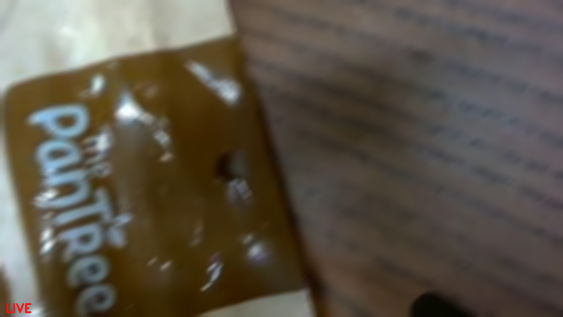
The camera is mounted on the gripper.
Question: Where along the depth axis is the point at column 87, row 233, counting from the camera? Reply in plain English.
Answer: The point at column 87, row 233 sits about 125 mm away.

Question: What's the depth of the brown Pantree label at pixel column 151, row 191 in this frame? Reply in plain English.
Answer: About 127 mm.

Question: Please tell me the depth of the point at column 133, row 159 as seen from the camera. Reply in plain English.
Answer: 126 mm from the camera.

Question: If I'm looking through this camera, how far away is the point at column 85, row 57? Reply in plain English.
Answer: It's about 126 mm away.

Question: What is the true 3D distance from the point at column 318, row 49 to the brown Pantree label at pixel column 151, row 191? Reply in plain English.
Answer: It's about 59 mm.

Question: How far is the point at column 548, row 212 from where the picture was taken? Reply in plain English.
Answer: About 130 mm from the camera.

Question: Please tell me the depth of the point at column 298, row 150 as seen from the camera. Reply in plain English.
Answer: The camera is 138 mm from the point at column 298, row 150.

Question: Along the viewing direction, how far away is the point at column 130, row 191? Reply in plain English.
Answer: About 126 mm.

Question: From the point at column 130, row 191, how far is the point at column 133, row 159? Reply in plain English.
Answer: roughly 8 mm

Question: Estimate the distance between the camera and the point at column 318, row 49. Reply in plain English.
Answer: 137 mm from the camera.

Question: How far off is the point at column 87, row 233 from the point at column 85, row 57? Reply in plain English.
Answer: About 47 mm apart.

